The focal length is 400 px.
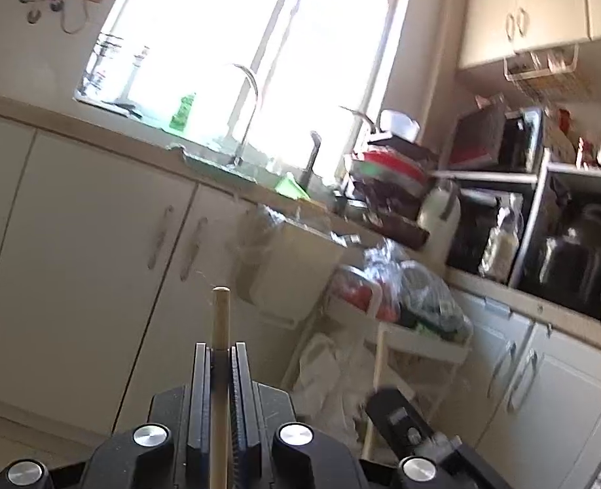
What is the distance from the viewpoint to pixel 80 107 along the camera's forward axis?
45.96 inches

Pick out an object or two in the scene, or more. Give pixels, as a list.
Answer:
- upright wooden chopstick [218, 457]

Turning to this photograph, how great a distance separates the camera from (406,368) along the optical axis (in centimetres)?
88.0

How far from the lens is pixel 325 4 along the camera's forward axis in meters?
1.56

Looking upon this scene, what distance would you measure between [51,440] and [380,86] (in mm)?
1747

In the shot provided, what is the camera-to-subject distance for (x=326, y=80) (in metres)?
1.61

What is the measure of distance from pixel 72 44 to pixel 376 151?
1110mm

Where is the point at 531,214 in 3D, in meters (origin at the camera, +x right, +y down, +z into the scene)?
(0.723, -0.092, 1.100)

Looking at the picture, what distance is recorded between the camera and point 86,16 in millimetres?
1116

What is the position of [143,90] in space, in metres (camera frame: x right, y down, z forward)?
(-0.553, -0.576, 1.326)

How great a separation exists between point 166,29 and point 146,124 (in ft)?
1.38

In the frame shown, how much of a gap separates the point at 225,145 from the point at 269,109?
9.98 inches

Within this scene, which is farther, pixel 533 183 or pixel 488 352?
pixel 533 183

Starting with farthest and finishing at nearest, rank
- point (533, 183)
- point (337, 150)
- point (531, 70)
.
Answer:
1. point (337, 150)
2. point (531, 70)
3. point (533, 183)

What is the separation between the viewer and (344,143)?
1657 mm

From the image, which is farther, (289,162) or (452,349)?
(289,162)

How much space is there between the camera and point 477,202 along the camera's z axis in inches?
51.30

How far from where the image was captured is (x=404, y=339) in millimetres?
778
